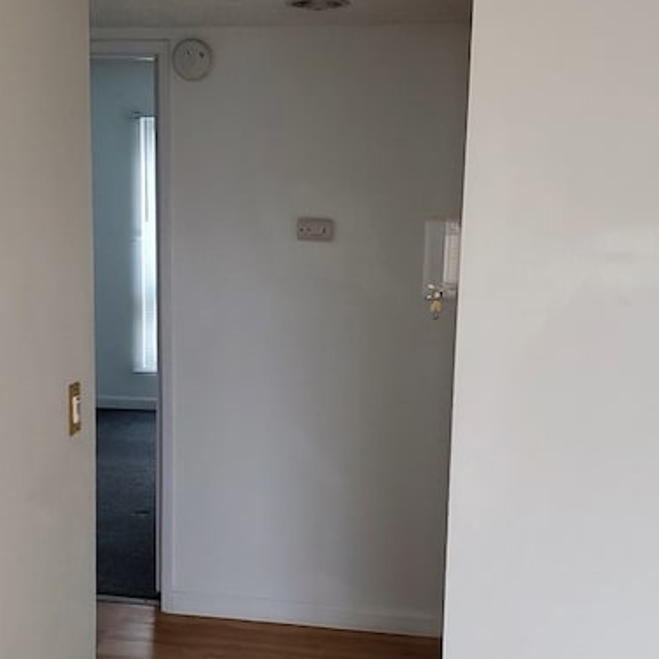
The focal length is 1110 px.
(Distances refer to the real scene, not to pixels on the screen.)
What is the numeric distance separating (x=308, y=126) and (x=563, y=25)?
1933mm

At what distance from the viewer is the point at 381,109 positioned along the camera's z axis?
13.1 feet

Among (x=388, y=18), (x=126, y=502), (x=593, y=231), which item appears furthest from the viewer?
(x=126, y=502)

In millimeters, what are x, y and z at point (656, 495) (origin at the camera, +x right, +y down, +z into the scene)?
(651, 333, 2252)

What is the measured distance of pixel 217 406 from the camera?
417cm

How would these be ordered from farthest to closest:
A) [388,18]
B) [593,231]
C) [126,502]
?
1. [126,502]
2. [388,18]
3. [593,231]

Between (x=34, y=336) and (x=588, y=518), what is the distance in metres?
1.25

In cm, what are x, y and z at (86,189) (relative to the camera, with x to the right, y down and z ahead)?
(-62, -35, 281)

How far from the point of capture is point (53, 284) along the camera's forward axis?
2575 mm

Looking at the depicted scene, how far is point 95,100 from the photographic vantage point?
8.14m

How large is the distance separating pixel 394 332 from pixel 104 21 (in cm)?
149

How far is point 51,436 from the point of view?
258cm

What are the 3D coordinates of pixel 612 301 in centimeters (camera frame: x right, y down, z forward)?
(55, -5, 223)

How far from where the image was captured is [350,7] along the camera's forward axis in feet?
11.7

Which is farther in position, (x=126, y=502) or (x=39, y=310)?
(x=126, y=502)

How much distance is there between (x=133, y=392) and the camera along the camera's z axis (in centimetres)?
848

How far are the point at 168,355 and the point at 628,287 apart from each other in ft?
7.53

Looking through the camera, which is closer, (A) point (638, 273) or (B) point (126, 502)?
(A) point (638, 273)

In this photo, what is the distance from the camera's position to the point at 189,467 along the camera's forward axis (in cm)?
420

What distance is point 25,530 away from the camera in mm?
2430

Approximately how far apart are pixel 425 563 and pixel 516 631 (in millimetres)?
1832

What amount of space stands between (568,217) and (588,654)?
0.89 m

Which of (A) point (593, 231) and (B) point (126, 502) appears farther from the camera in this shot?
(B) point (126, 502)
